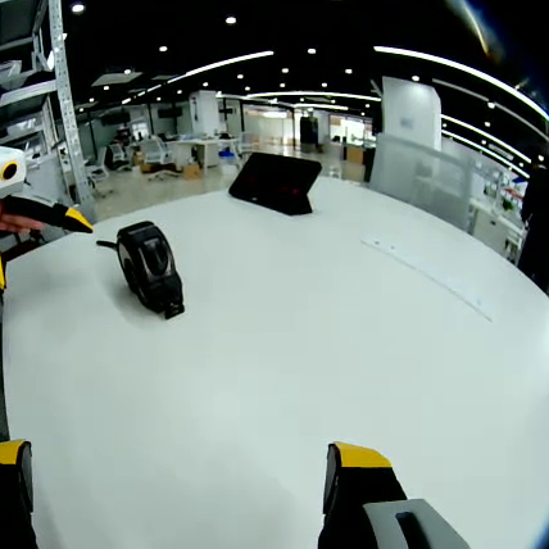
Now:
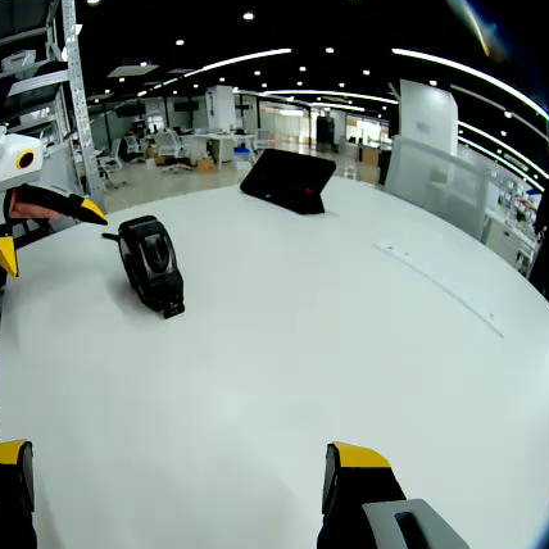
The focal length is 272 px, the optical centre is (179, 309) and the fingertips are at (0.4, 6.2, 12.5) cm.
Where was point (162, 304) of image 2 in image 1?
[162, 306]
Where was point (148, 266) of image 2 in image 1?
[148, 269]
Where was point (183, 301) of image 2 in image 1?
[182, 301]
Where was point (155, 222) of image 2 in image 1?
[153, 227]
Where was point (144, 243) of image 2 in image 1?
[144, 247]
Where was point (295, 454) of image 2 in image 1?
[294, 456]
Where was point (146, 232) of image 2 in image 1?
[145, 237]
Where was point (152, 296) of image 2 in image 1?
[152, 299]
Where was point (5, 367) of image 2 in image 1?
[10, 375]
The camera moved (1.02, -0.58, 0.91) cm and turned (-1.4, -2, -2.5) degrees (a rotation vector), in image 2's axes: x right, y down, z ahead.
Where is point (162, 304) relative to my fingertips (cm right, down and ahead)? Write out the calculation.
In image 1: (162, 306)
Lens distortion: small
Corrected for the turn = (162, 306) rotated by (1.4, 2, 2.5) degrees = (172, 299)
Parallax in x = 172 − 162 = 10 px
Pixels from centre = 172 − 179 = -7 px
Depth = (focal length × move right − pixels from centre × move ahead) / parallax = (272 × 1.02 − (-7) × 0.91) / 10 = (277.44 − (-6.37)) / 10 = 283.81 / 10 = 28.4 cm
Right of the camera = (x − centre x) × depth / focal length = (162 − 179) × 28.4 / 272 = -1.8 cm
Down from the camera = (y − centre y) × depth / focal length = (304 − 309) × 28.4 / 272 = -0.5 cm
From the fingertips = (right, down, depth) − fingertips = (-1.8, -0.5, 28.4) − (0.4, 6.2, 12.5) = (-2.2, -6.7, 15.9) cm
Would the fingertips close on that exact spot? no
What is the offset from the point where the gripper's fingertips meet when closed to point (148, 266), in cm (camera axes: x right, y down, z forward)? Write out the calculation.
In image 1: (148, 269)
Lens distortion: too large to triangulate
Depth ≈ 26.0 cm
Right of the camera ≈ -3.0 cm
Down from the camera ≈ -4.3 cm
From the fingertips = (right, down, depth) − fingertips = (-3.0, -4.3, 26.0) − (0.4, 6.2, 12.5) = (-3.4, -10.5, 13.5) cm
Would the fingertips close on that exact spot? no
